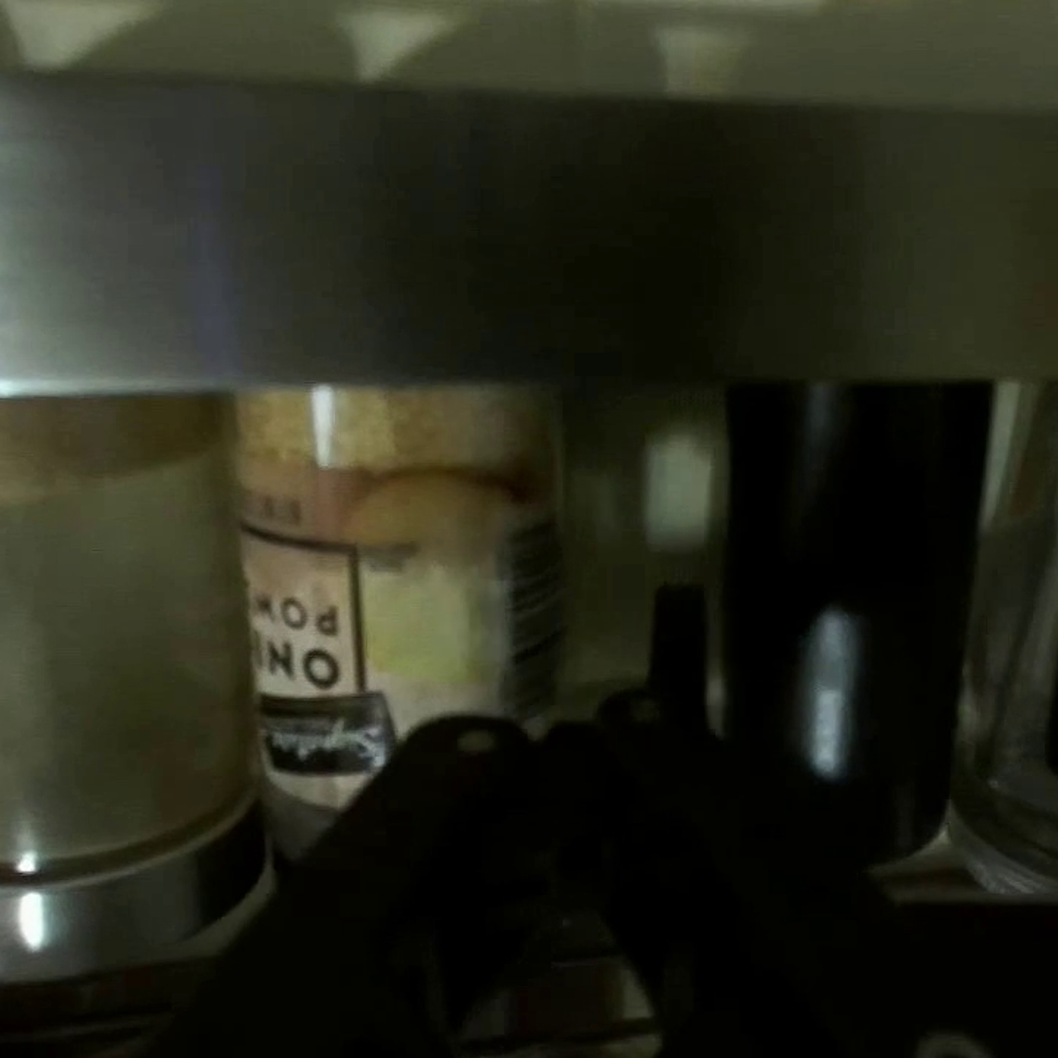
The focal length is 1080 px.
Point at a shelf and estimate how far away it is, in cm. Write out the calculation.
Location: (669, 237)
Edge pixels: (668, 103), (668, 378)
Size in the image = 378 - 103 = 275 px
True size ≈ 2.3 cm
Depth = focal length · true size / size in the image = 1080 · 2.3 / 275 = 9.0 cm
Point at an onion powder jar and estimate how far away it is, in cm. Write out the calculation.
Location: (403, 587)
Edge pixels: (251, 625), (563, 610)
Size in the image = √((563 - 251)² + (625 - 610)²) = 312 px
True size ≈ 4.0 cm
Depth = focal length · true size / size in the image = 1080 · 4.0 / 312 = 13.8 cm
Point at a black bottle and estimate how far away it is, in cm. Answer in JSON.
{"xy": [854, 587], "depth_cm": 14.7}
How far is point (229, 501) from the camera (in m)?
0.14
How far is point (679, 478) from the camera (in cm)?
18.1
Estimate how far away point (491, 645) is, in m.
0.14
